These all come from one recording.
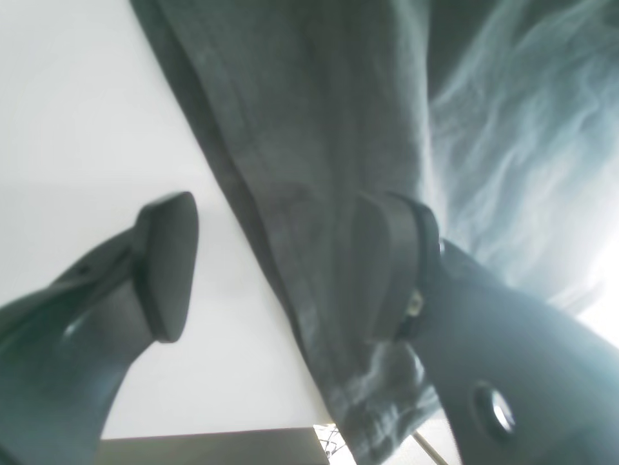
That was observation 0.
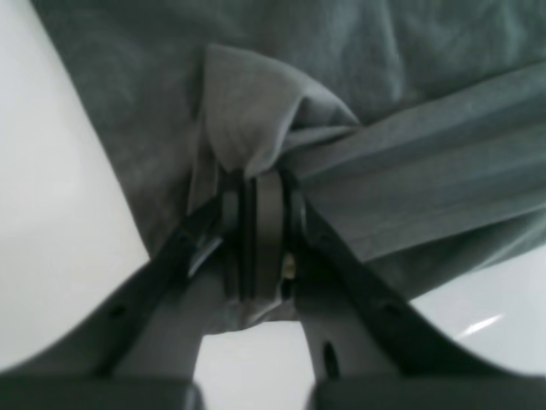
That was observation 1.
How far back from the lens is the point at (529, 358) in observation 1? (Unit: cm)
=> 19.5 cm
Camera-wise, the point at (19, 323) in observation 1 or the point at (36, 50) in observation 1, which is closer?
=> The point at (36, 50) in observation 1
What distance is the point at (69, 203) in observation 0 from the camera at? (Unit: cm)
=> 10.1 cm
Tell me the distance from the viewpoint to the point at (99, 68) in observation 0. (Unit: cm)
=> 9.8 cm
